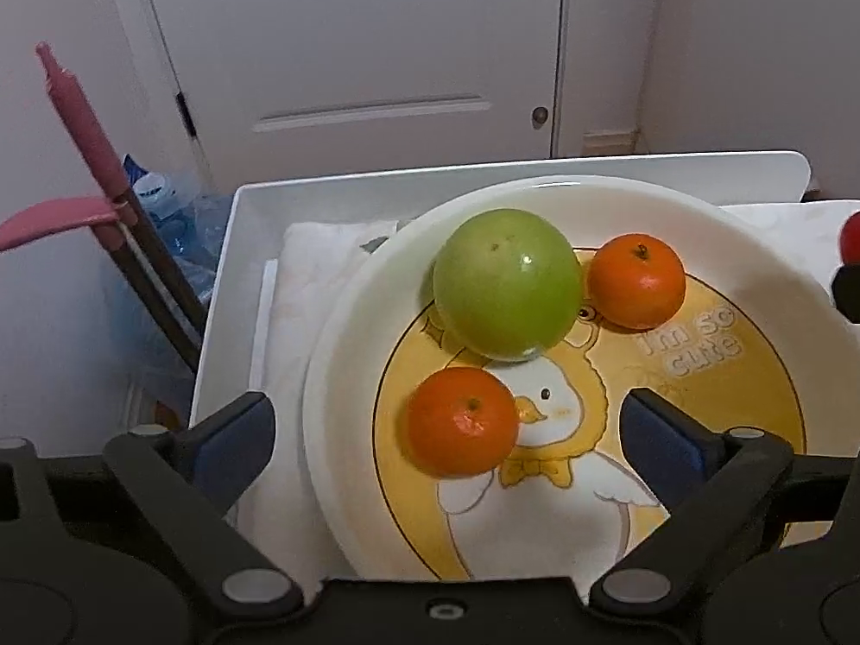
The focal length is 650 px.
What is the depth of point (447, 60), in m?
1.211
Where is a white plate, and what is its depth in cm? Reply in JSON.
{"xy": [592, 207], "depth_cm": 26.9}
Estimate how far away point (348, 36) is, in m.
1.148
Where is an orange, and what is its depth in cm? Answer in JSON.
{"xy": [458, 421], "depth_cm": 19.8}
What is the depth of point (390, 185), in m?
0.276
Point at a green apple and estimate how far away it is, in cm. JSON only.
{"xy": [506, 277], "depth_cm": 21.4}
